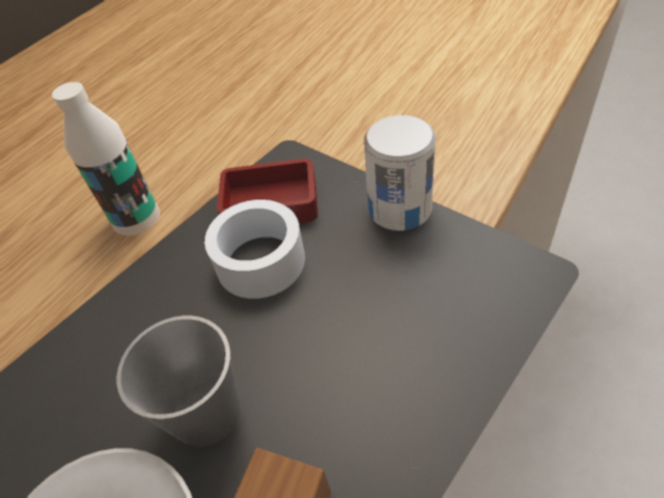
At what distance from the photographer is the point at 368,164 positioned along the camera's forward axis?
56.6 cm

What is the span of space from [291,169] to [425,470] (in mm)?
385

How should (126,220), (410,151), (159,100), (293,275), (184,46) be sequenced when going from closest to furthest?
(410,151), (293,275), (126,220), (159,100), (184,46)

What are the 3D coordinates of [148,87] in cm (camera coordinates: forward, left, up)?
(87.6, 29.6, 26.1)

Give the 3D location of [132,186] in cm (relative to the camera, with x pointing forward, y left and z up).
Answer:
(61.5, 22.7, 7.1)

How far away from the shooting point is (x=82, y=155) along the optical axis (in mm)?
564

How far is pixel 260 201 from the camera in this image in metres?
0.603

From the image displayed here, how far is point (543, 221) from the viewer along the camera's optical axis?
54.20 inches

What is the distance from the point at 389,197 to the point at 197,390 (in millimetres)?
274

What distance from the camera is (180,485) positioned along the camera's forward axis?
41.7 centimetres

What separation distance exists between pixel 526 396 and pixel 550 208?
1.561ft

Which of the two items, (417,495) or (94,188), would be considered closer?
(417,495)

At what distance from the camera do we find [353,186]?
0.674m

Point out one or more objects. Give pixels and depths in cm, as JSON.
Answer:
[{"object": "tray", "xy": [272, 187], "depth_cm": 68.4}, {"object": "cup", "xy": [182, 380], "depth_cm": 49.8}, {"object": "bottle", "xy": [105, 162], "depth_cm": 57.7}, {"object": "can", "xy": [399, 171], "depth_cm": 54.6}]

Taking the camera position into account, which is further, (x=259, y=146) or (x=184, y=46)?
(x=184, y=46)

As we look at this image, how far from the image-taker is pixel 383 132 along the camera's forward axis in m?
0.562

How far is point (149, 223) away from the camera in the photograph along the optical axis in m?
0.660

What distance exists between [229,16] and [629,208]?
1382 mm
